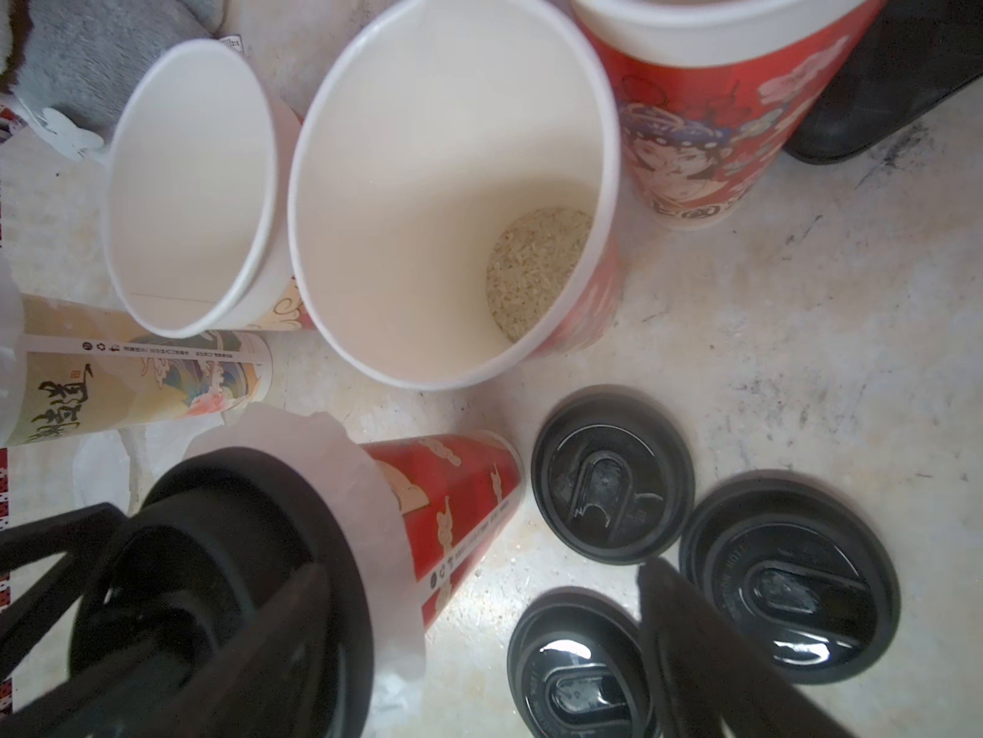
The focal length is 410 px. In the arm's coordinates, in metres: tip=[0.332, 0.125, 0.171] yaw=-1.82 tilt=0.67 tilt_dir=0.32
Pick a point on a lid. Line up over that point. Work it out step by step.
Lid: at (612, 465)
Going straight down, the gripper lands at: (587, 483)
Offset right in the image ≈ 0.014 m
Offset up in the image ≈ 0.010 m
Image right, in the arm's axes = (cos(yaw), sin(yaw)) = (cos(-1.82), sin(-1.82)) = (-0.247, -0.969)
Image up, in the arm's axes = (-sin(yaw), cos(yaw)) = (0.969, -0.247)
Move = offset right * image right + offset up * image up = 0.014 * (-0.247, -0.969) + 0.010 * (0.969, -0.247) = (0.006, -0.016) m
Target = tip + move = (0.332, 0.125) + (0.006, -0.016) = (0.338, 0.109) m
Distance to move = sqrt(0.006^2 + (-0.016)^2) = 0.017 m
Lined up before moving (within 0.02 m)? 0.017 < 0.02, so yes
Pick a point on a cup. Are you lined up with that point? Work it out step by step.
Cup: at (461, 126)
Going straight down, the gripper lands at: (587, 483)
Offset right in the image ≈ -0.017 m
Offset up in the image ≈ 0.124 m
Image right, in the arm's axes = (cos(yaw), sin(yaw)) = (cos(-1.82), sin(-1.82)) = (-0.247, -0.969)
Image up, in the arm's axes = (-sin(yaw), cos(yaw)) = (0.969, -0.247)
Move = offset right * image right + offset up * image up = -0.017 * (-0.247, -0.969) + 0.124 * (0.969, -0.247) = (0.124, -0.014) m
Target = tip + move = (0.332, 0.125) + (0.124, -0.014) = (0.456, 0.111) m
Distance to move = sqrt(0.124^2 + (-0.014)^2) = 0.125 m
Lined up (within 0.02 m)? 0.125 >= 0.02, so no
